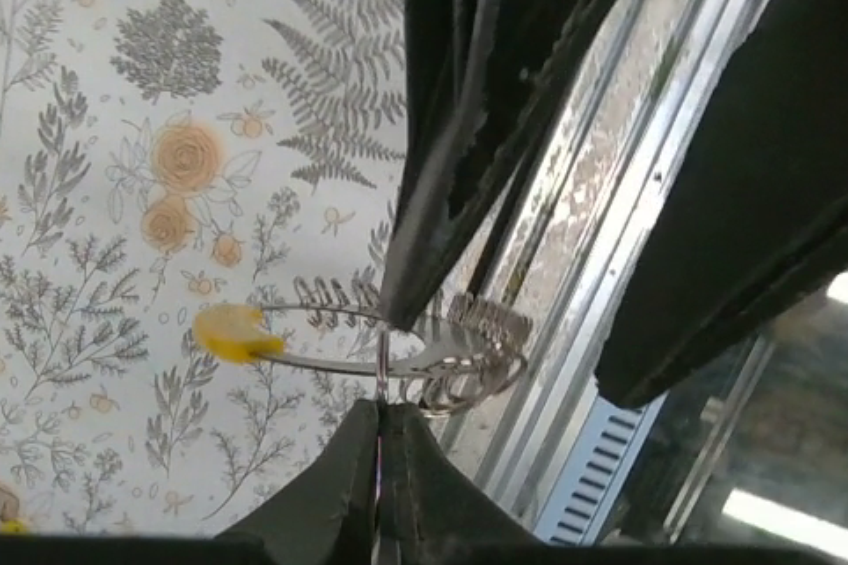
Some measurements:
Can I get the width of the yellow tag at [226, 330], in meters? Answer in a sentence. The true width of the yellow tag at [226, 330] is 0.047 m.
